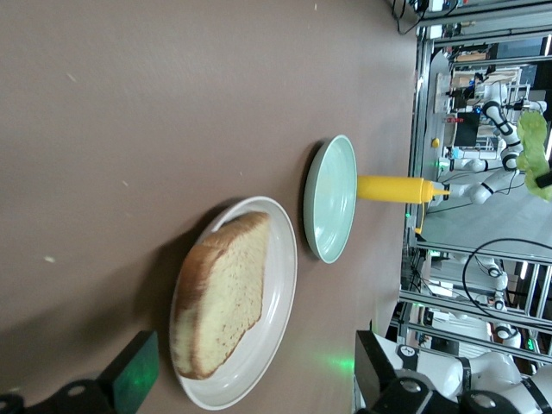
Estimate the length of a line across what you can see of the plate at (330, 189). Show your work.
True size ≈ 19.0 cm
Opposite edges: (325, 261), (334, 138)
Size in the image = sqrt((334 - 325)^2 + (261 - 138)^2) = 123 px
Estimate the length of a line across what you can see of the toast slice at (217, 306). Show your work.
True size ≈ 11.4 cm
Opposite edges: (211, 374), (226, 223)
Size in the image = sqrt((226 - 211)^2 + (374 - 223)^2) = 152 px
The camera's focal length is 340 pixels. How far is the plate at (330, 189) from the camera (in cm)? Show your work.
Distance from the camera = focal length * true size / size in the image = 340 * 19.0 / 123 = 52.5 cm
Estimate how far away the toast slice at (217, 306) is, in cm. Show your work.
Distance from the camera = focal length * true size / size in the image = 340 * 11.4 / 152 = 25.5 cm
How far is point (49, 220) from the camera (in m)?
0.178
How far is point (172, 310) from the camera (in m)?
0.221
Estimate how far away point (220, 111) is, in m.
0.293
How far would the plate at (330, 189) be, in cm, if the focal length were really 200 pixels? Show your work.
Distance from the camera = focal length * true size / size in the image = 200 * 19.0 / 123 = 30.9 cm
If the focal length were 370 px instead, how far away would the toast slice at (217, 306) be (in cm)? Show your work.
Distance from the camera = focal length * true size / size in the image = 370 * 11.4 / 152 = 27.8 cm
